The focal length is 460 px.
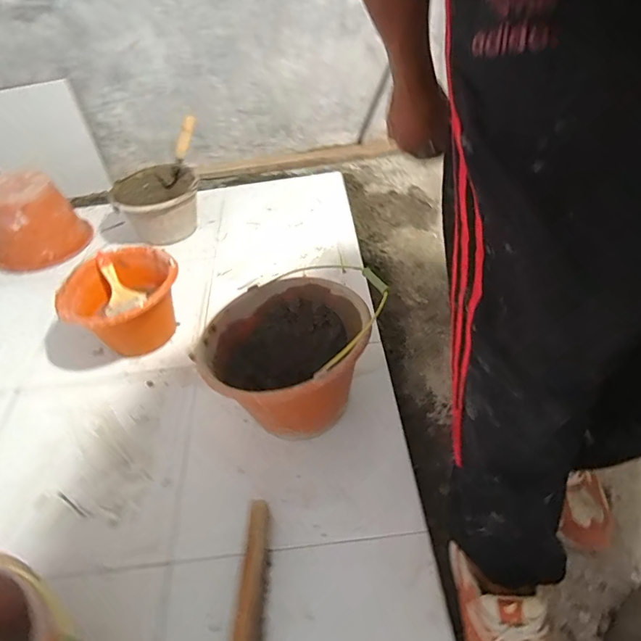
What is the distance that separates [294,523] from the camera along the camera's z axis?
730mm

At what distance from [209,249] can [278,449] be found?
0.712m

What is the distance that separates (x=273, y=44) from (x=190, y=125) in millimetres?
526

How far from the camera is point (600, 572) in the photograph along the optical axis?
2.188 feet

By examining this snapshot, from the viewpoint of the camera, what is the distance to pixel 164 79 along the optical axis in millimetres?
1608

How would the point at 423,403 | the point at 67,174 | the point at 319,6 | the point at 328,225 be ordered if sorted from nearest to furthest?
the point at 423,403 < the point at 328,225 < the point at 319,6 < the point at 67,174

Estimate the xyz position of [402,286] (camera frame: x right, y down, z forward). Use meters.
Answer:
(0.213, -0.088, 1.186)

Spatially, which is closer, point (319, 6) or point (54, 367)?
point (54, 367)

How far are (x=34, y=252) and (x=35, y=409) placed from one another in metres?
0.549

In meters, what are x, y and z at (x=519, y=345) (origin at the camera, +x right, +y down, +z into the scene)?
(0.181, 0.023, 0.414)

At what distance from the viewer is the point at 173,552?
28.19 inches

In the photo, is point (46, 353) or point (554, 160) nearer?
point (554, 160)

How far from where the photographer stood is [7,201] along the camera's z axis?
1.270m

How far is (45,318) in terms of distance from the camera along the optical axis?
118.0 centimetres

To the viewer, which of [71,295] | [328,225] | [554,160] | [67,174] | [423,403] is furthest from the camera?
[67,174]

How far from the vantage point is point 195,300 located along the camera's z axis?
1.131 metres

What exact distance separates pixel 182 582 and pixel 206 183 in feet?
4.821

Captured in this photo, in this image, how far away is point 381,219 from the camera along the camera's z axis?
1.440 meters

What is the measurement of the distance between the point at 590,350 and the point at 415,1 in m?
0.371

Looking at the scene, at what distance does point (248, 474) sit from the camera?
2.602 ft

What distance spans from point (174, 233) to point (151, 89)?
65.0 cm

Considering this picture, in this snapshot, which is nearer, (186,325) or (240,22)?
(186,325)

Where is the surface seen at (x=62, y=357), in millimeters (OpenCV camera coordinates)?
(-605, 86, 1068)
